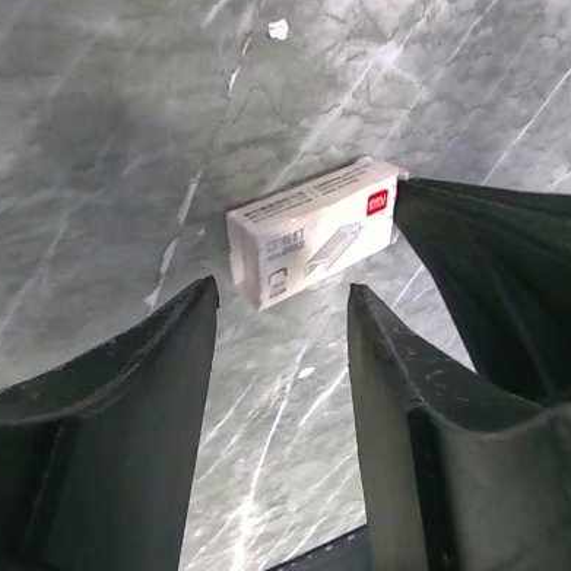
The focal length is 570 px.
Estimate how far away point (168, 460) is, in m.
0.10
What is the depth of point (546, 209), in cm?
15.6
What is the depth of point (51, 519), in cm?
5.9
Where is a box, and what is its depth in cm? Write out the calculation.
Pixel: (303, 234)
Edges: (231, 266), (395, 200)
Apparent size = √((395 - 231)² + (266 - 200)²) = 177 px
Physical size ≈ 5.7 cm
Distance from the camera = focal length · physical size / apparent size = 570 · 5.7 / 177 = 18.4 cm
